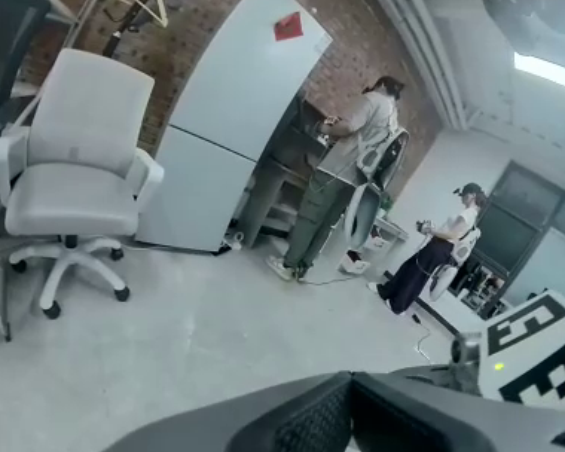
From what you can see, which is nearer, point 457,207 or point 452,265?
point 452,265

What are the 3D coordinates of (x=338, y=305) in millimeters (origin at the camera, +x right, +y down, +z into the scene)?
(416, 616, 1638)

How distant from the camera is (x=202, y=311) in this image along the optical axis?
3.410ft

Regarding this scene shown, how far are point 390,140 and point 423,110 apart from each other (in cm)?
191.9

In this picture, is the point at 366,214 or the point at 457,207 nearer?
the point at 366,214

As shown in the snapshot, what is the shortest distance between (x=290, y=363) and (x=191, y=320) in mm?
493

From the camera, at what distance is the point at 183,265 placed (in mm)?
1295

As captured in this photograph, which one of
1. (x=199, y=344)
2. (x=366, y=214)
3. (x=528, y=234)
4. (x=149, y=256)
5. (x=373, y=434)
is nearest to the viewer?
(x=373, y=434)

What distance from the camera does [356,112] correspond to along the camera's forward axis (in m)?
1.254

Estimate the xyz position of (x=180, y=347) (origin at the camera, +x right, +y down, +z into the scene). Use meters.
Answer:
(-0.420, 0.451, 0.811)

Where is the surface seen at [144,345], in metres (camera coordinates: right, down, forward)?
(-0.532, 0.413, 0.747)

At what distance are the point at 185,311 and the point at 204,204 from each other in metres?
0.586

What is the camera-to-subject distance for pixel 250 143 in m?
1.261

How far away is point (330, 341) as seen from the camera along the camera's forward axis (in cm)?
120.6

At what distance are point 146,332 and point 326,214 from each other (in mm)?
1194

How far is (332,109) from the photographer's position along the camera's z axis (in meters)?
1.996

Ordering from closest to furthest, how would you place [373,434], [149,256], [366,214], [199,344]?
1. [373,434]
2. [199,344]
3. [149,256]
4. [366,214]

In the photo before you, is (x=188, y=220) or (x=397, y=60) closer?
(x=188, y=220)

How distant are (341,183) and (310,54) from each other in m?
0.764

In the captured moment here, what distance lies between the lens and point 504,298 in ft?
6.163

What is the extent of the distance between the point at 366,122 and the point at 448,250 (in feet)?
4.557

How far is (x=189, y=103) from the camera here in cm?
102.6

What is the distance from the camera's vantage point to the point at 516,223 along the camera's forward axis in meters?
1.964
